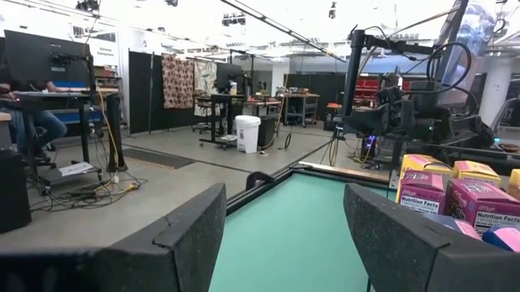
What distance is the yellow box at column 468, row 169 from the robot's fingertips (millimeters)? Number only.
338
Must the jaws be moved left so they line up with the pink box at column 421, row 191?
No.
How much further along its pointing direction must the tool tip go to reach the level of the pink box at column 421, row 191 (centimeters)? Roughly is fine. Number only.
14
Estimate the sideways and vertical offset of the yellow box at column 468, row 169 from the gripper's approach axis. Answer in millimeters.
right 253 and down 84
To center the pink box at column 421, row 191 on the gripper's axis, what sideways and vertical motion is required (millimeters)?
right 154 and down 78
